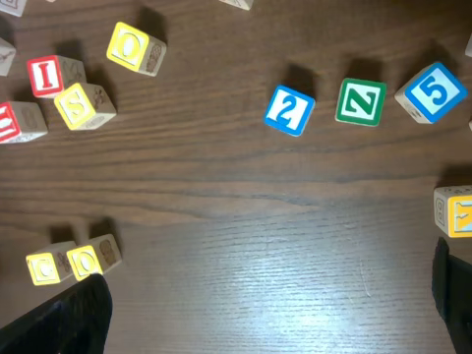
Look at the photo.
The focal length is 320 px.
Q1. Taking horizontal pixel position as a number rising toward the right, does the yellow-topped cube located at (463, 203) score lower than the red-lettered cube located at (54, 70)?
A1. no

Q2. To crop the yellow-topped cube located at (463, 203) out of this picture while leaving the red-lettered cube located at (54, 70) in, which edge, right or left, should the crop come from?
A2. right

